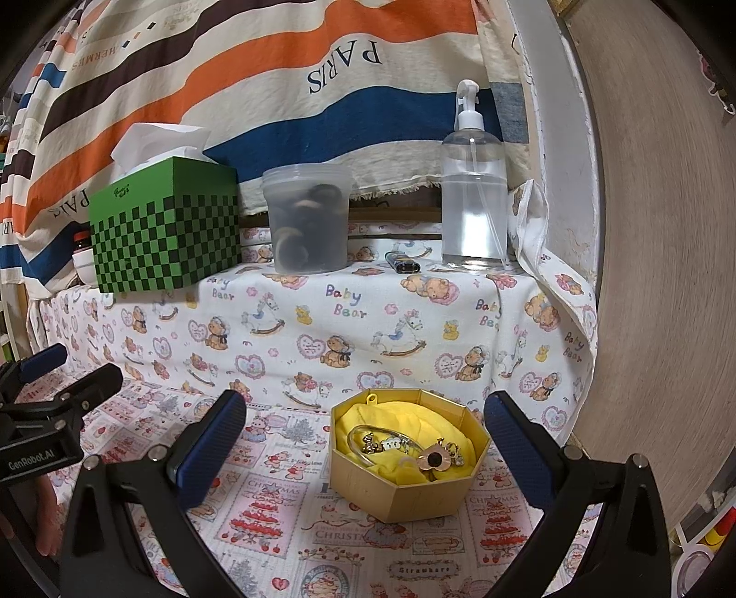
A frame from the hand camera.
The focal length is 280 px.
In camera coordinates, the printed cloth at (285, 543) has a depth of 5.1 inches.
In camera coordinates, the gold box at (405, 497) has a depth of 5.4 inches.
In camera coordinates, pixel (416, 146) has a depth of 9.8 inches.
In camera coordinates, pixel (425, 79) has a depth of 9.3 inches.
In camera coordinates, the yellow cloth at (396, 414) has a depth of 9.5 inches.
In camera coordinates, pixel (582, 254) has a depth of 9.2 inches.
